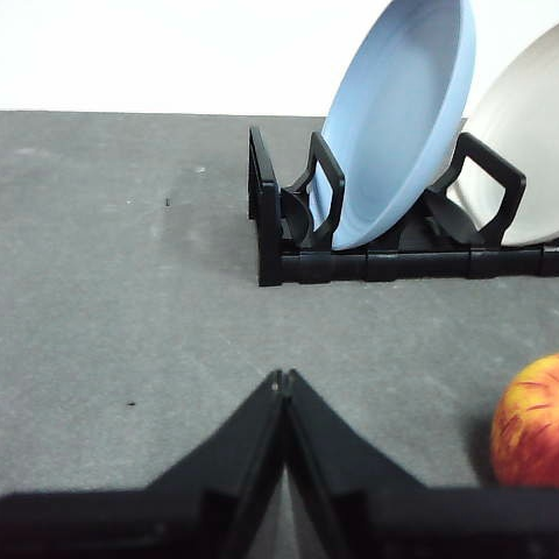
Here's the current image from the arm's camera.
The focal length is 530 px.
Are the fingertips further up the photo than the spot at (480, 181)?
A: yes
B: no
B: no
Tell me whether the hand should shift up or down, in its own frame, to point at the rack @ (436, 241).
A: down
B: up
A: down
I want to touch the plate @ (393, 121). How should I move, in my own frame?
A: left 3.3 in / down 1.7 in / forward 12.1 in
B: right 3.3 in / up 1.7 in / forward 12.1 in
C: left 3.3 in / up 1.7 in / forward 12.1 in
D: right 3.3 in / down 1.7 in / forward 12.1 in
B: right 3.3 in / up 1.7 in / forward 12.1 in
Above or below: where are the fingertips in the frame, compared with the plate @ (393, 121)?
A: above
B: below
B: below
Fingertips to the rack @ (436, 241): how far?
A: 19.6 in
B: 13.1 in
B: 13.1 in
